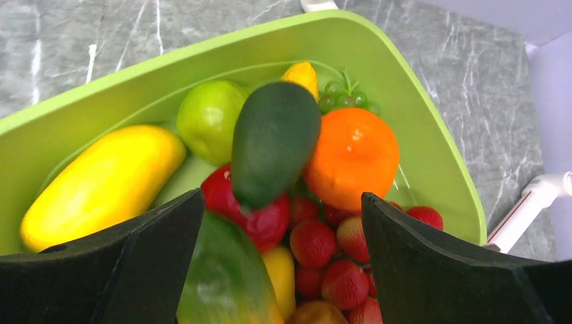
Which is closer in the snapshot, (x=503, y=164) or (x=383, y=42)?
(x=383, y=42)

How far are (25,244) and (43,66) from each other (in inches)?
6.00

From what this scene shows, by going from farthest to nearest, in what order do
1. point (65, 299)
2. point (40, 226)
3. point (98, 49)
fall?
point (98, 49)
point (40, 226)
point (65, 299)

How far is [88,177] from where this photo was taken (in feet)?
0.64

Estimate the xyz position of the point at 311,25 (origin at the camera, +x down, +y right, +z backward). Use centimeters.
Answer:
(-11.8, 1.7, -25.5)

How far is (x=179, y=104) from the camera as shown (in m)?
0.25

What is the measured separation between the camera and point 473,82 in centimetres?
42.4

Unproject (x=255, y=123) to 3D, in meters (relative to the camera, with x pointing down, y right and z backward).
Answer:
(-0.023, -0.022, -0.183)

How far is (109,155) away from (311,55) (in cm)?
20.4

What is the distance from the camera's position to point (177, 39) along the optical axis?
0.29 metres

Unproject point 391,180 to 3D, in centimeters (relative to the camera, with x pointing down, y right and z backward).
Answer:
(1.5, 7.6, -22.3)

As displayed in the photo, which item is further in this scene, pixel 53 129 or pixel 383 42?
pixel 383 42

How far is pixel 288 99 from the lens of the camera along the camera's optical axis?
7.73 inches

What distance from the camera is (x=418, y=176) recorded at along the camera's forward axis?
0.32 metres

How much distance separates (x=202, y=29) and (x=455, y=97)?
341 millimetres

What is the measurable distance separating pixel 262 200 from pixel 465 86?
378mm

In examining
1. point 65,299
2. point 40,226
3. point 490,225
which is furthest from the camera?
point 490,225

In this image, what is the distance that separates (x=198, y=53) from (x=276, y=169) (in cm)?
10.5

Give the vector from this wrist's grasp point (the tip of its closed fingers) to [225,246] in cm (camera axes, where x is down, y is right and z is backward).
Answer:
(3.1, -3.2, -1.9)

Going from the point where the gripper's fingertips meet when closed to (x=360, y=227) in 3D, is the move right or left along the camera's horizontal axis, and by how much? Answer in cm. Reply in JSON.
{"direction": "right", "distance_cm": 5.9}

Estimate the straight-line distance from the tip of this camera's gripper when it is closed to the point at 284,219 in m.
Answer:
0.08

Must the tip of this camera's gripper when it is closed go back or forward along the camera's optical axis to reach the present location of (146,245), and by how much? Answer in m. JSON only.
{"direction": "back", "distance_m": 0.056}

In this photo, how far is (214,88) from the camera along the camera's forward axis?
0.23 meters

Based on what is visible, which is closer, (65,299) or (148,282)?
(65,299)

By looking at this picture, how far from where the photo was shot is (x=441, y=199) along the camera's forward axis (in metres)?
0.30

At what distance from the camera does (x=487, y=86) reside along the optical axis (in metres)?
0.43

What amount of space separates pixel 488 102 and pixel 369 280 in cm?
34.5
